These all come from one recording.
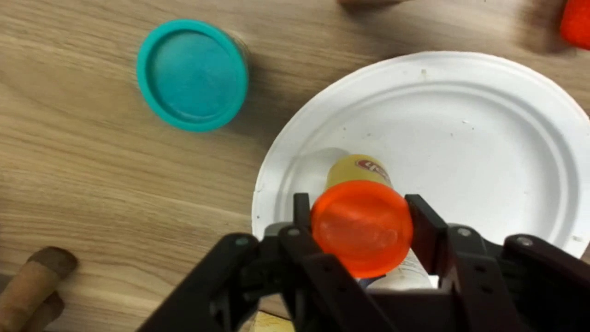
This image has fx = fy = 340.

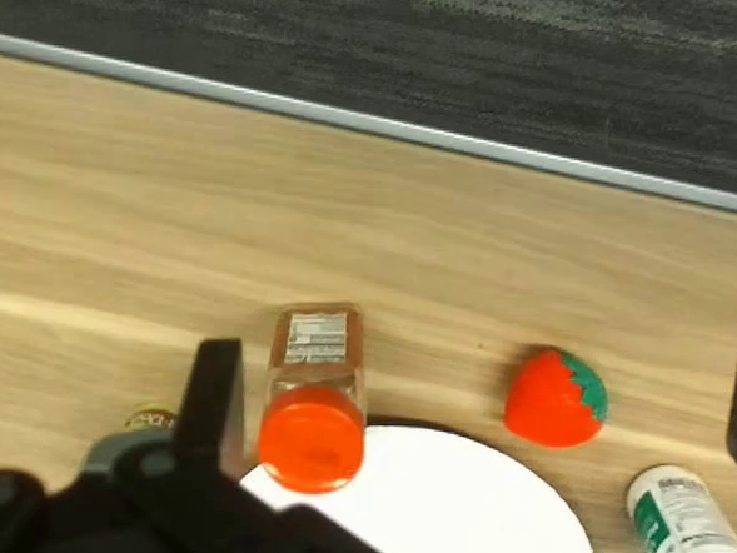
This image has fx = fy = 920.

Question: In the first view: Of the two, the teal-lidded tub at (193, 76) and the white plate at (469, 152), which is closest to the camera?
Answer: the teal-lidded tub

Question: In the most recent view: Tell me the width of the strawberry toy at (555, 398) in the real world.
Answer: 0.048 m

